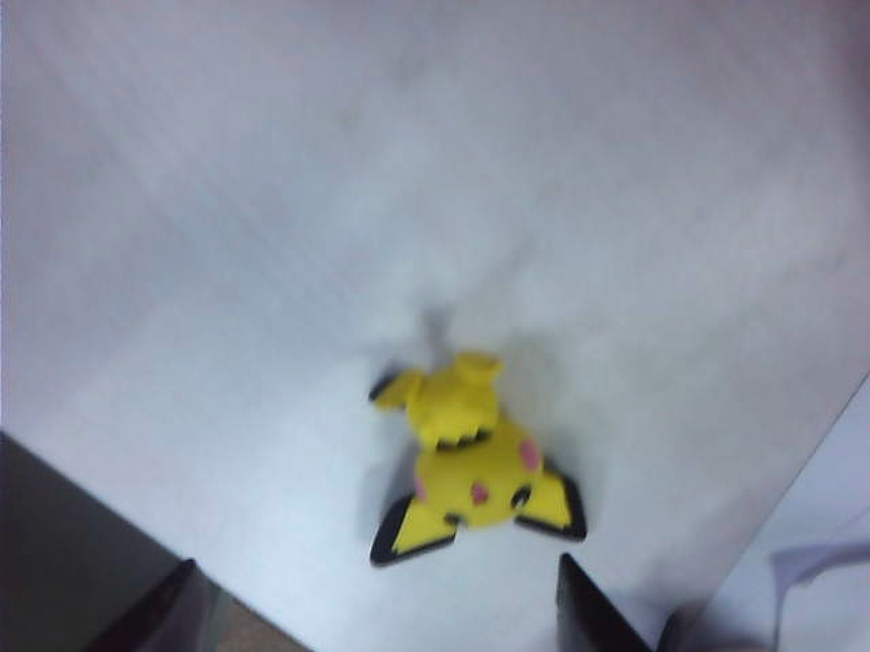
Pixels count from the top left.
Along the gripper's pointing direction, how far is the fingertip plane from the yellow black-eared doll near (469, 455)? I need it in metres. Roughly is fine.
0.05
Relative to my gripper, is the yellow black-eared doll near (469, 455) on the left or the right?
right
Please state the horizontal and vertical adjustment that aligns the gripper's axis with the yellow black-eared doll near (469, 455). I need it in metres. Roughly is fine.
right by 0.01, down by 0.03
